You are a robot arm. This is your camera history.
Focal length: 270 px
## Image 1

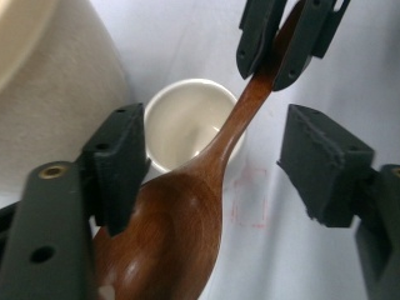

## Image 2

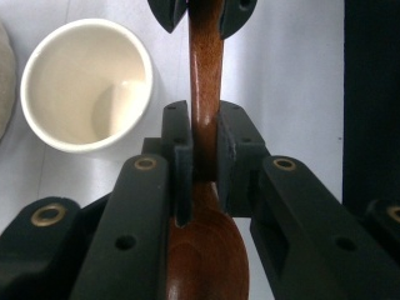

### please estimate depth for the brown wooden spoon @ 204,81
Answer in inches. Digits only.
3.7

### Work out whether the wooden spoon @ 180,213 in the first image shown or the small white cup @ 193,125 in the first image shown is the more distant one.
small white cup

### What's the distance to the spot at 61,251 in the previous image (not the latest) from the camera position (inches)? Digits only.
2.0

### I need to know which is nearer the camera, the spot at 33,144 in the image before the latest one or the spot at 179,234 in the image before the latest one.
spot at 179,234 in the image before the latest one

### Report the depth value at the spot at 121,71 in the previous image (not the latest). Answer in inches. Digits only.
9.0

